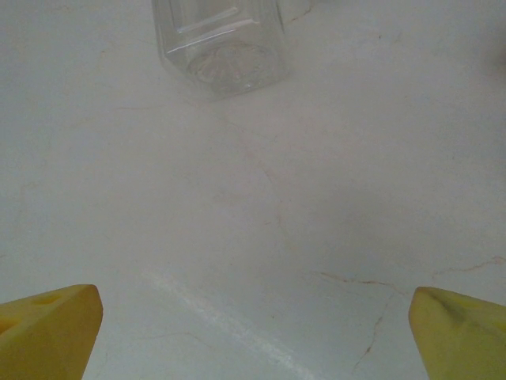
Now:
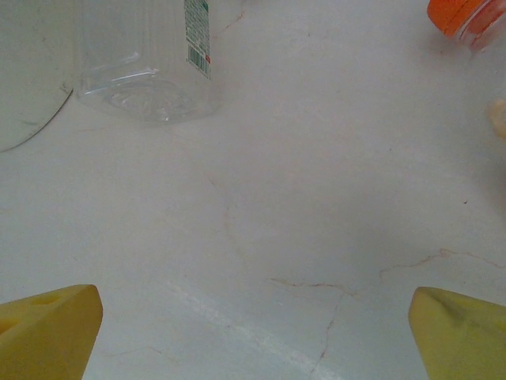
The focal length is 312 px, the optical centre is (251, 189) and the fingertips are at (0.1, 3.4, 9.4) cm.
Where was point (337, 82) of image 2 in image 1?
[405, 87]
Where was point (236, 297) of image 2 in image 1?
[282, 288]
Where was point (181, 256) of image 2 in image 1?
[227, 244]
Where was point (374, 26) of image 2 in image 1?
[447, 36]
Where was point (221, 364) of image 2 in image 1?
[261, 353]
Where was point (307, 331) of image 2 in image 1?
[354, 326]
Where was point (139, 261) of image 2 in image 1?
[181, 246]
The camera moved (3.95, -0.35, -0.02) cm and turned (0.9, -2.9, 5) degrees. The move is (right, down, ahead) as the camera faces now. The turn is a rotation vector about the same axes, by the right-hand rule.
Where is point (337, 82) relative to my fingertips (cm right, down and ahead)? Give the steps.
Match in image 1: (405, 87)
Lens distortion: small
With the camera's turn undone = (405, 87) rotated by (-0.9, 2.9, -5) degrees = (415, 76)
Parallax in x = 415 - 337 = 78 px
Pixels from centre = 415 - 251 = 164 px
Depth = (focal length * move right - pixels from centre * move ahead) / parallax = (312 * 3.95 - 164 * (-0.02)) / 78 = (1232.4 - (-3.28)) / 78 = 1235.68 / 78 = 15.8 cm
Right of the camera = (x - centre x) * depth / focal length = (337 - 251) * 15.8 / 312 = 4.4 cm
Down from the camera = (y - centre y) * depth / focal length = (82 - 189) * 15.8 / 312 = -5.4 cm
From the fingertips = (right, down, depth) - fingertips = (4.4, -5.4, 15.8) - (0.1, 3.4, 9.4) = (4.3, -8.8, 6.4) cm
Between the fingers? no
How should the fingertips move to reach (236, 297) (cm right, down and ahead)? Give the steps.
Match in image 1: (282, 288)
Lens distortion: small
With the camera's turn undone = (282, 288) rotated by (-0.9, 2.9, -5) degrees = (307, 290)
Parallax in x = 307 - 236 = 71 px
Pixels from centre = 307 - 251 = 56 px
Depth = (focal length * move right - pixels from centre * move ahead) / parallax = (312 * 3.95 - 56 * (-0.02)) / 71 = (1232.4 - (-1.12)) / 71 = 1233.52 / 71 = 17.4 cm
Right of the camera = (x - centre x) * depth / focal length = (236 - 251) * 17.4 / 312 = -0.8 cm
Down from the camera = (y - centre y) * depth / focal length = (297 - 189) * 17.4 / 312 = 6.0 cm
From the fingertips = (right, down, depth) - fingertips = (-0.8, 6.0, 17.4) - (0.1, 3.4, 9.4) = (-0.9, 2.6, 8.0) cm
Between the fingers? no
